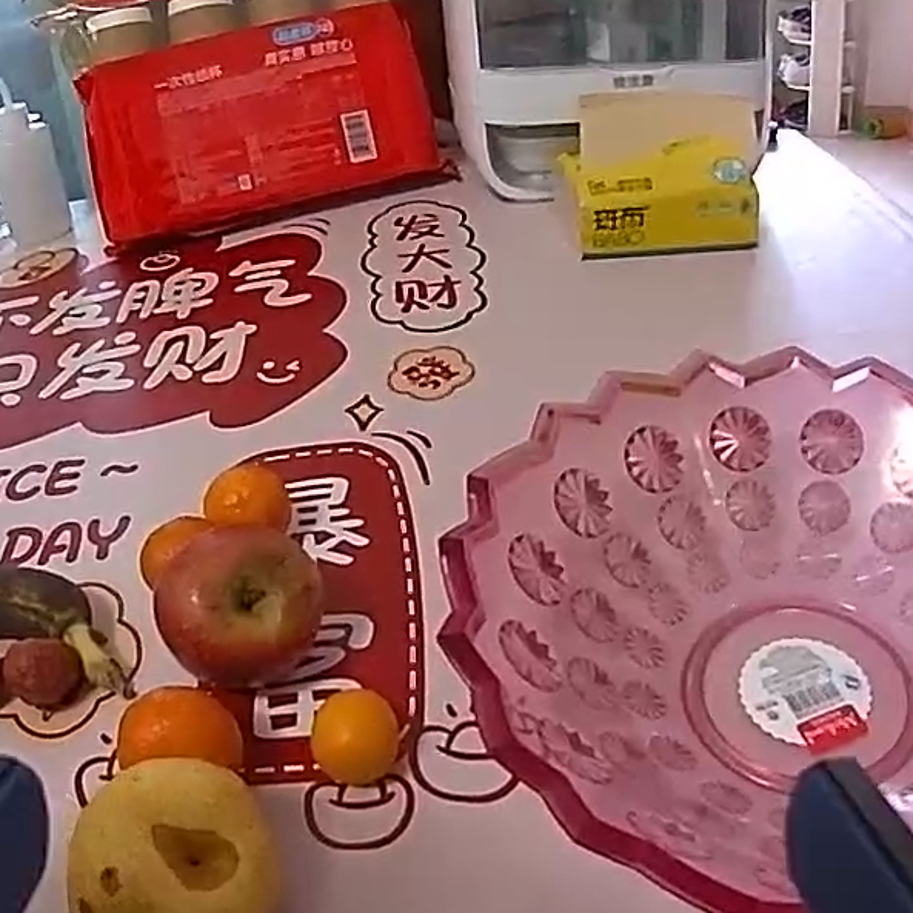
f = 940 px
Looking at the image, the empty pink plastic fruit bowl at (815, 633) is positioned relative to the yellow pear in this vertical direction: up.
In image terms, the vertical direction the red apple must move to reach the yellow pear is down.
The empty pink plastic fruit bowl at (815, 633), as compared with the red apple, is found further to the right in the image.
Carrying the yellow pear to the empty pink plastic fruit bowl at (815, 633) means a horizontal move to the right in the frame.
